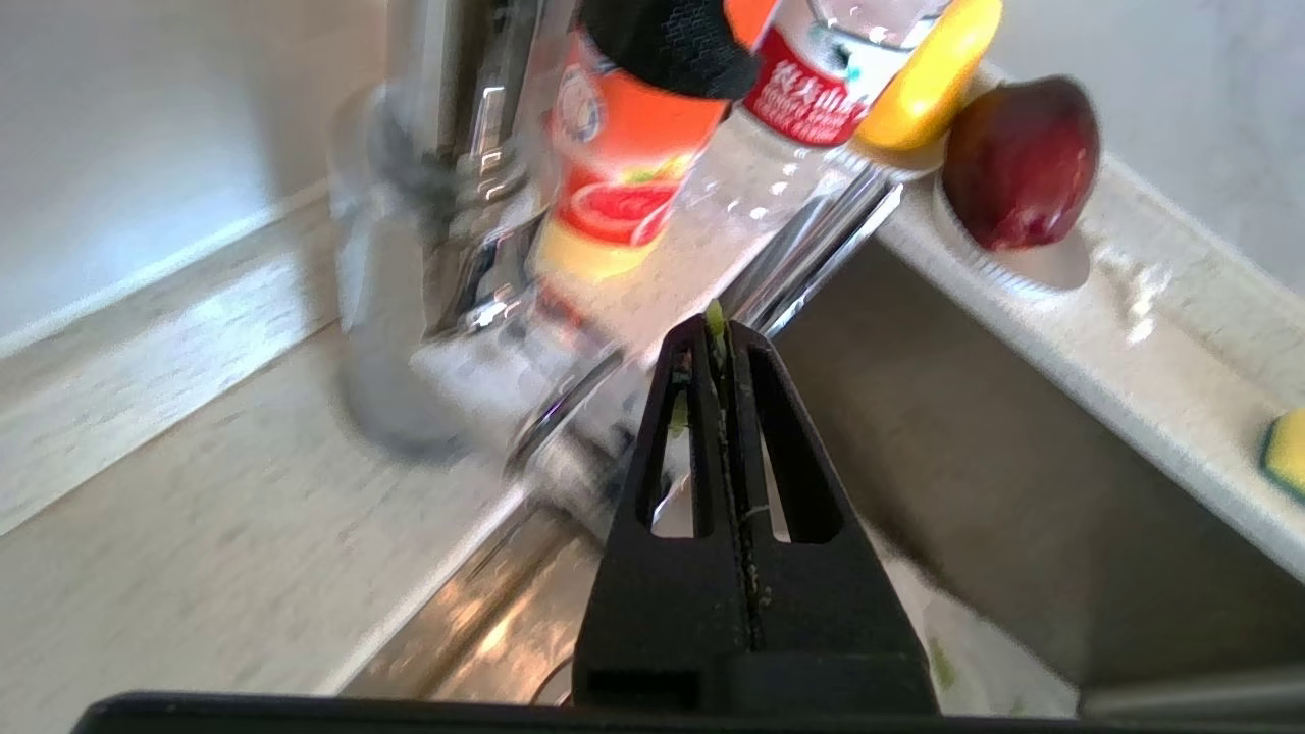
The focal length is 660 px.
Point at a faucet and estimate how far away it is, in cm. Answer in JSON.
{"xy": [407, 306], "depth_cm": 16.9}
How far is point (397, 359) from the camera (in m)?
0.184
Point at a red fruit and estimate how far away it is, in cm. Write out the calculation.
Position in the image: (1021, 162)
Edges: (1007, 84), (1035, 247)
Apparent size = sqrt((1035 - 1007)^2 + (247 - 84)^2) = 165 px
Physical size ≈ 9.5 cm
Depth = focal length * physical size / apparent size = 660 * 9.5 / 165 = 38.0 cm
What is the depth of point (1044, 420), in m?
0.386
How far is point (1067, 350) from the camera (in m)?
0.361
